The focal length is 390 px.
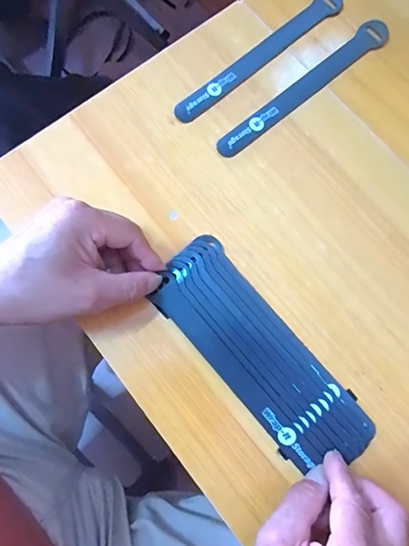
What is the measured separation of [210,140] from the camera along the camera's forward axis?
33.8 cm

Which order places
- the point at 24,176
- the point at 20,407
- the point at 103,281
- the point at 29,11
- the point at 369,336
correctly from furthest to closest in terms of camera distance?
the point at 29,11 → the point at 20,407 → the point at 24,176 → the point at 369,336 → the point at 103,281

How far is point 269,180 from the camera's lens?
33.2cm

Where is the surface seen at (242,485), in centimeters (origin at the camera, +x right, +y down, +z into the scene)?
(2.7, 15.2, 27.6)

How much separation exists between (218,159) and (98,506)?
0.347 metres

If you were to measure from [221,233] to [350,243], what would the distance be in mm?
107

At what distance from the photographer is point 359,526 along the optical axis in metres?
0.218

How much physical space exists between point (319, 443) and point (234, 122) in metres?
0.271

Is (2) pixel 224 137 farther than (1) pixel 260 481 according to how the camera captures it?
Yes

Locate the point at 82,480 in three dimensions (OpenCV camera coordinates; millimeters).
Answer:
(-121, 206, 383)

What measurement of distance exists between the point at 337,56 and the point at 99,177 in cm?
24.7

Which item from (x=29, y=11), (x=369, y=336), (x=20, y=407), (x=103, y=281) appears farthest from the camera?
(x=29, y=11)

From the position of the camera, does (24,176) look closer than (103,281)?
No

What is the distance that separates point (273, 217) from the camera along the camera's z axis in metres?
0.322

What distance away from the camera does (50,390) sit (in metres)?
0.379

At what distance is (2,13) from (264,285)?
3.072 feet

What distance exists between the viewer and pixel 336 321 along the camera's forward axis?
0.301 meters

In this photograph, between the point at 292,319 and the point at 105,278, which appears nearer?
the point at 105,278

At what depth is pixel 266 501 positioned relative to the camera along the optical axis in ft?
0.898

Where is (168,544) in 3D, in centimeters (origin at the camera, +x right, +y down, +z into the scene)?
(-3.3, 24.8, 35.3)

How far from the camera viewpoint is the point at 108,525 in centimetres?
36.6

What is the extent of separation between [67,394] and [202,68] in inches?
13.40

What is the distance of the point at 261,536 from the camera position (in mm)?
237
